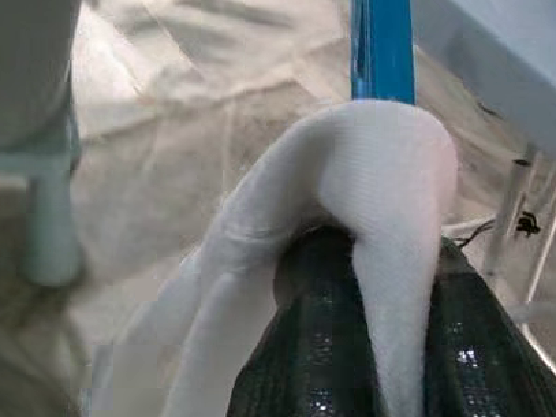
The camera's distance to the point at (295, 151) comes out to eight centimetres.
The real-world distance between the point at (414, 321) and the point at (58, 172) is approximately seventy-nine centimetres.
Between the point at (12, 208) and the point at (303, 177), the one more in the foreground is the point at (303, 177).
Between the point at (414, 321) and the point at (58, 172), the one that lies farther from the camera is the point at (58, 172).
Between the point at (30, 216) and the point at (114, 140), the one that comes first in depth is the point at (30, 216).
Measured point to point, the point at (114, 140) and the point at (30, 216) are thirty-eight centimetres apart.
